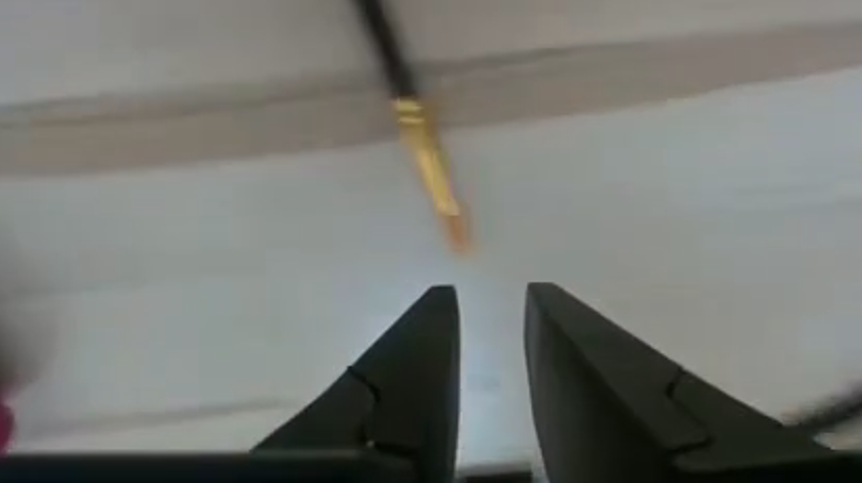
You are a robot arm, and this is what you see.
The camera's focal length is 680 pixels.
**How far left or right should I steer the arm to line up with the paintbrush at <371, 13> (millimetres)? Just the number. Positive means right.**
-23

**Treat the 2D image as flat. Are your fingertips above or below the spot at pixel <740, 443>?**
above

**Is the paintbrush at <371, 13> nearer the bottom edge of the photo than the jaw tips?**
no

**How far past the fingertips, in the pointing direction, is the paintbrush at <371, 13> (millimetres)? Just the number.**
35

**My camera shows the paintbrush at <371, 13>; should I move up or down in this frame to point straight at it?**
up

